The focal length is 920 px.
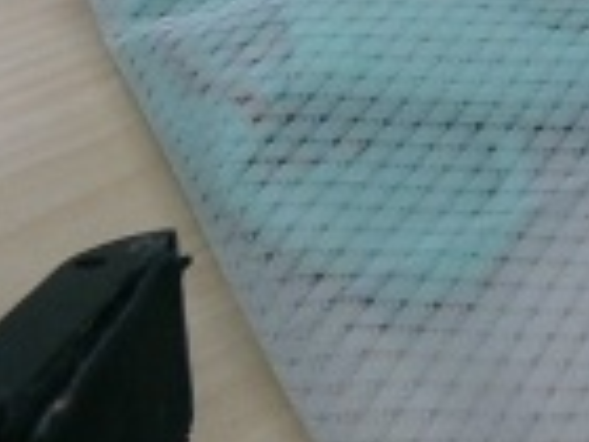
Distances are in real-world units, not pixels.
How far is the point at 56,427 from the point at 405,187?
157mm

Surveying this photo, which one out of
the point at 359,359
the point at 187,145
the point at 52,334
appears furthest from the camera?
the point at 187,145

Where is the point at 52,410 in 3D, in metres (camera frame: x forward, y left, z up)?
(0.073, 0.018, -0.014)

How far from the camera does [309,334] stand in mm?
205

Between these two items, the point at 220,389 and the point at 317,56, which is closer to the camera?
the point at 220,389

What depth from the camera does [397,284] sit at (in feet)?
0.688

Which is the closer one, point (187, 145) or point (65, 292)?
point (65, 292)

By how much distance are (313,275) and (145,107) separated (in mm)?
70

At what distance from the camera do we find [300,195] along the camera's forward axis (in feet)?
0.730

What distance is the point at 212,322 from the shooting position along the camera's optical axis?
21.3 centimetres

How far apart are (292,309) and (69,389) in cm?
13.5

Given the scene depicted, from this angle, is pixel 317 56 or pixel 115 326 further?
pixel 317 56

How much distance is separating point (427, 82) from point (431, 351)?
0.074 m

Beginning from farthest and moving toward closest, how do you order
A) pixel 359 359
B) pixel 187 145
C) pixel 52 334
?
pixel 187 145, pixel 359 359, pixel 52 334

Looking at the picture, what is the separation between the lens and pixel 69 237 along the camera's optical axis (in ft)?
0.755

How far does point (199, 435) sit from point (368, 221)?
0.062 metres

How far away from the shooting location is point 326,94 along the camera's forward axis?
0.771 ft

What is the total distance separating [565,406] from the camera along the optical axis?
19.2cm

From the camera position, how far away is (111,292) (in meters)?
0.087

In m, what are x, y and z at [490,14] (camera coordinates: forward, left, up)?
(0.247, -0.054, 0.057)

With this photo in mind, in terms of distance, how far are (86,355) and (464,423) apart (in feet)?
0.418

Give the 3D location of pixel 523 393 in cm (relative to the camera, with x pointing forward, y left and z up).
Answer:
(19.4, -5.0, -3.8)

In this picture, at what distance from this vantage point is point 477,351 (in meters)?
0.200
